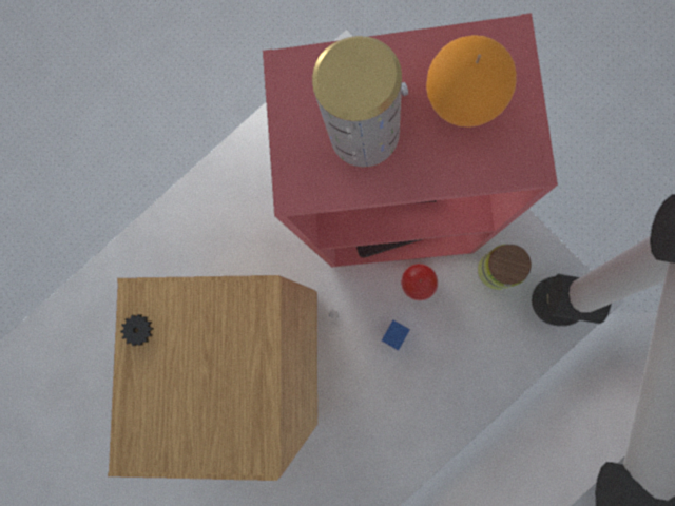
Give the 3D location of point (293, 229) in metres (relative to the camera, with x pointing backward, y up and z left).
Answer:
(-0.563, 0.026, 0.048)

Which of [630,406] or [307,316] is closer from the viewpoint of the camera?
[630,406]

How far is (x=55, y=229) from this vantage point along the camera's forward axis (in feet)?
6.088

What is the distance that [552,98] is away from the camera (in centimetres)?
173.0

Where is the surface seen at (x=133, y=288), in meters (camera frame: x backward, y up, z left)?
(-0.664, -0.046, 0.266)

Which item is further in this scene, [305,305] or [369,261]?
[369,261]

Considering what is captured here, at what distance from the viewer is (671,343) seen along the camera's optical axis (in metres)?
0.493

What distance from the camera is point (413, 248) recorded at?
37.19 inches

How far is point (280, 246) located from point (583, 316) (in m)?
0.540

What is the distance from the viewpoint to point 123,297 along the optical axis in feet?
2.176

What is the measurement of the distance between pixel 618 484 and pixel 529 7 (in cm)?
171.3

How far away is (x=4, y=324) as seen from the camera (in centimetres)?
182.7

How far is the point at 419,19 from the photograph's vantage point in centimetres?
181.7

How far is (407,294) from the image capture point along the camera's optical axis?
2.962 ft

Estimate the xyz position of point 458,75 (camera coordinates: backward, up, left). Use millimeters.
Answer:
(-419, 146, -99)

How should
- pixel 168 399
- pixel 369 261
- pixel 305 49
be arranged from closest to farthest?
pixel 305 49
pixel 168 399
pixel 369 261

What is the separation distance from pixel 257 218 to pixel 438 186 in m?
0.573

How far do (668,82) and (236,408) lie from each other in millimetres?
1795

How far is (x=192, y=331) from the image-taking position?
2.126 feet

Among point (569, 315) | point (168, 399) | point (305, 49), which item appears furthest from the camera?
point (569, 315)

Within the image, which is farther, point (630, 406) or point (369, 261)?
point (369, 261)

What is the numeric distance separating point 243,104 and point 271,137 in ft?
4.709

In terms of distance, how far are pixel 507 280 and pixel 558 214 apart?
987 mm
